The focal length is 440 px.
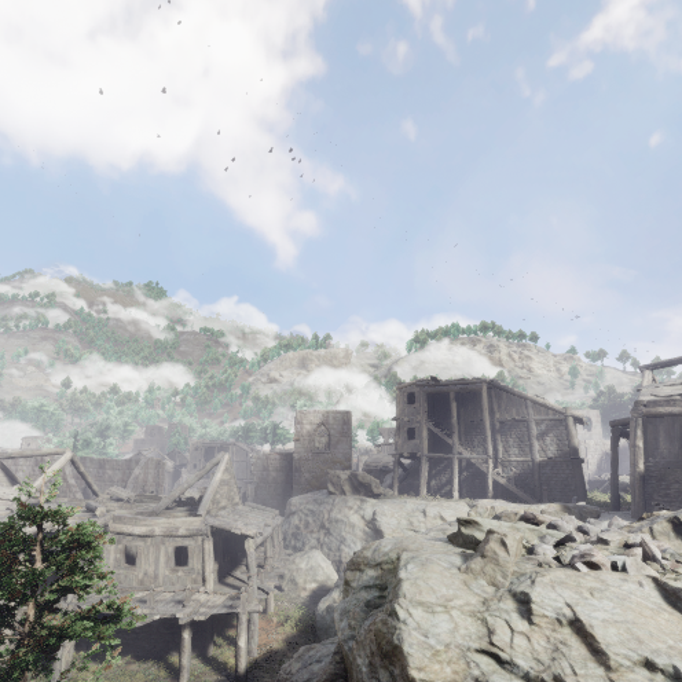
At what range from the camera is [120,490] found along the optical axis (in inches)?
1071

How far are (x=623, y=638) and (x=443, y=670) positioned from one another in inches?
101

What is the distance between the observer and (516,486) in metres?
29.4

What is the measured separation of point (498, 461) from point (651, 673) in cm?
2579

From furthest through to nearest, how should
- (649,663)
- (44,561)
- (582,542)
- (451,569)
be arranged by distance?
(44,561)
(582,542)
(451,569)
(649,663)

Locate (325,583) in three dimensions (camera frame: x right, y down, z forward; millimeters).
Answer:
(-993, 14721, 25263)

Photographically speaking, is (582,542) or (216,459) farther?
(216,459)

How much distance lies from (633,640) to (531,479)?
88.6 feet

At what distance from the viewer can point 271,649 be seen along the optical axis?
59.9 feet

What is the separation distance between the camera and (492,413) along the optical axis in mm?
33496

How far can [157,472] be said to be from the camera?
43278 mm

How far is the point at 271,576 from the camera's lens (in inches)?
855

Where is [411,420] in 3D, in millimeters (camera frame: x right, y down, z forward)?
(5452, 6464, 34466)

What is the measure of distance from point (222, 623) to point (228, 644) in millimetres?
1865

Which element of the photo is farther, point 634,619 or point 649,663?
point 634,619

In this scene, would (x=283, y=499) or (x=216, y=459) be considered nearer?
(x=216, y=459)

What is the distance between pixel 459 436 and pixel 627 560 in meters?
27.0

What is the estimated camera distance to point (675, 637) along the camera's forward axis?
6207 millimetres

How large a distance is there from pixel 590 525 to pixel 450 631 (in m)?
5.60

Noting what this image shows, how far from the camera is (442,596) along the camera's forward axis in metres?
7.27

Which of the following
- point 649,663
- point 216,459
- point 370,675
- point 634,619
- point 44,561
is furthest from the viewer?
point 216,459

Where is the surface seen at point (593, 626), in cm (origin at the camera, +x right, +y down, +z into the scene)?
(368, 422, 634)

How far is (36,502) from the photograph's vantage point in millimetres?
25502
